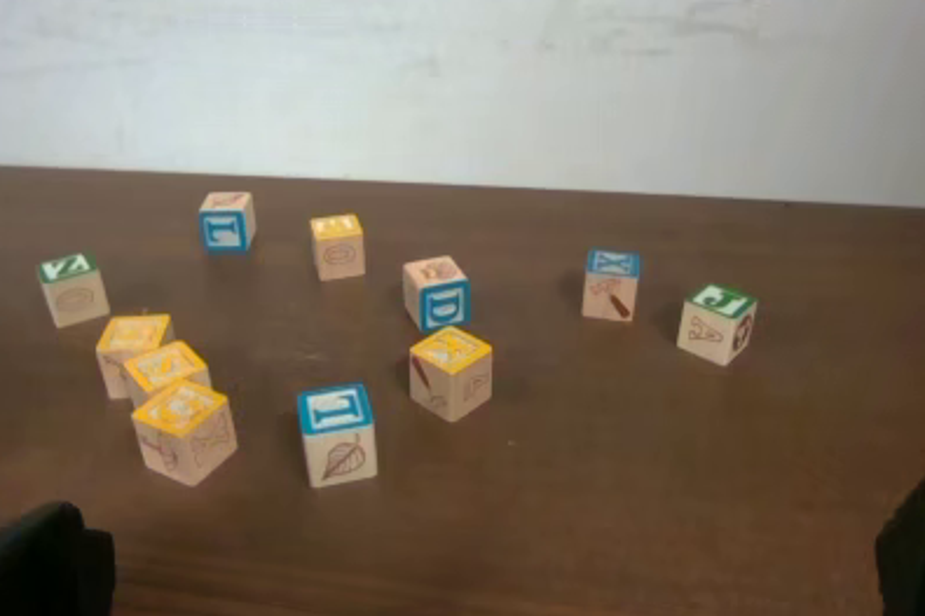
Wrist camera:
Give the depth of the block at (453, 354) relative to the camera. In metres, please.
approximately 0.369 metres
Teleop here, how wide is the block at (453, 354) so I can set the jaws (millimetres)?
approximately 39 millimetres
